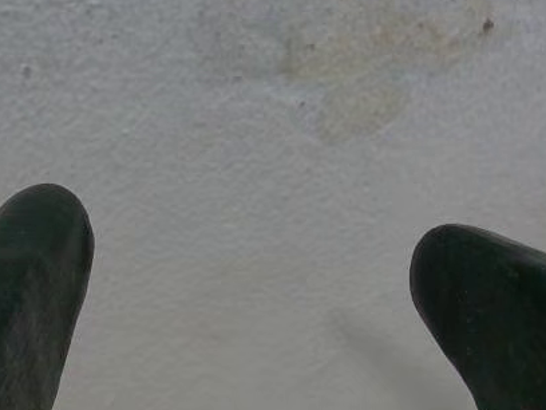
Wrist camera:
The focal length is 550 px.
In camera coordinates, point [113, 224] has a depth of 17.1 cm.
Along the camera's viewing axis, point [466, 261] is 9.1 cm out.
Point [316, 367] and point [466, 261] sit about 20.1 cm from each other.
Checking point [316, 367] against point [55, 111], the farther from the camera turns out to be point [316, 367].
